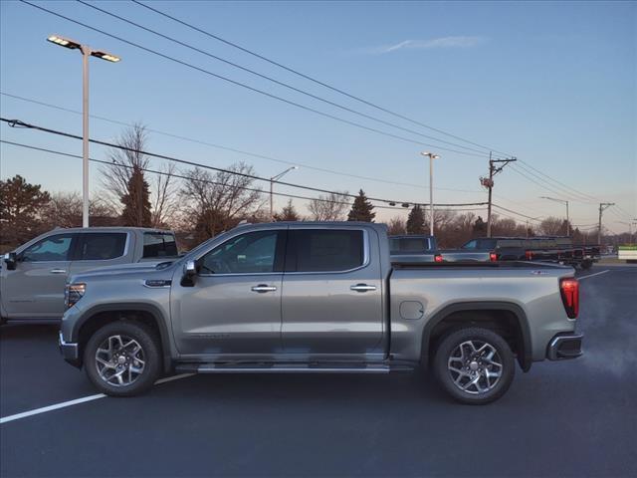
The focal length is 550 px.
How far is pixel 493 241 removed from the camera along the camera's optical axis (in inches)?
1046

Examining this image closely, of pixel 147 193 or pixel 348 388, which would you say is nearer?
pixel 348 388

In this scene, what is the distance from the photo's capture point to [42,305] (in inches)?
368

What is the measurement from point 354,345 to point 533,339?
6.00 ft

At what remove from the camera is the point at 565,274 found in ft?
18.4

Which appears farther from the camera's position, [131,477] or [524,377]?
[524,377]

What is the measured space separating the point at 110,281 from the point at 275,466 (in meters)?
2.90

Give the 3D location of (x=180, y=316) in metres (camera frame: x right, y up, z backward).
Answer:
(-1.46, -0.81, -5.76)

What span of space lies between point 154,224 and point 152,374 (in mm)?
40833

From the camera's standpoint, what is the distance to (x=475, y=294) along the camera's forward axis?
5.56 meters

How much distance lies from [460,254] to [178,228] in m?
39.3

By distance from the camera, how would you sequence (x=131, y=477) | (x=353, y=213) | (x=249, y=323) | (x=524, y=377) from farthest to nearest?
(x=353, y=213)
(x=524, y=377)
(x=249, y=323)
(x=131, y=477)

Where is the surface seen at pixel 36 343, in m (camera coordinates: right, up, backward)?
(-4.79, -1.76, -9.26)

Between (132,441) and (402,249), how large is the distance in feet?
47.8

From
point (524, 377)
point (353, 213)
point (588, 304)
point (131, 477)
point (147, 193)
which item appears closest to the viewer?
point (131, 477)

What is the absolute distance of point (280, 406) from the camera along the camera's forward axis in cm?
562

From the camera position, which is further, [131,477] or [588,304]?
[588,304]

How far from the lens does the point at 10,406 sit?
5.68 m

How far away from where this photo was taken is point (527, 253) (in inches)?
934

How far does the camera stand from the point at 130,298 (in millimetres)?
5832

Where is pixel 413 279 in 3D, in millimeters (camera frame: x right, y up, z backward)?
(978, -415, -5613)

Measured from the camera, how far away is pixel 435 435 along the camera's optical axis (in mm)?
4793

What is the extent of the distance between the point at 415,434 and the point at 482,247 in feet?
75.9
